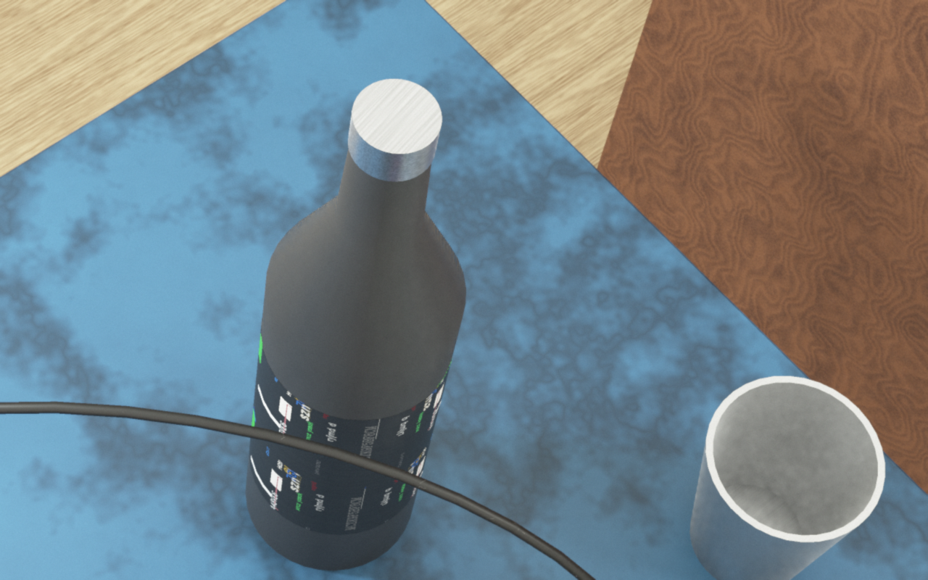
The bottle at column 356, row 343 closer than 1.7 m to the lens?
Yes.
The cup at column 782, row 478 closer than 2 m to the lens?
Yes.
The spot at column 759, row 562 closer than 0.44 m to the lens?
No.
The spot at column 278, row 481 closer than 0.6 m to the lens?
No.
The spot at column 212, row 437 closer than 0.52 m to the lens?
No.
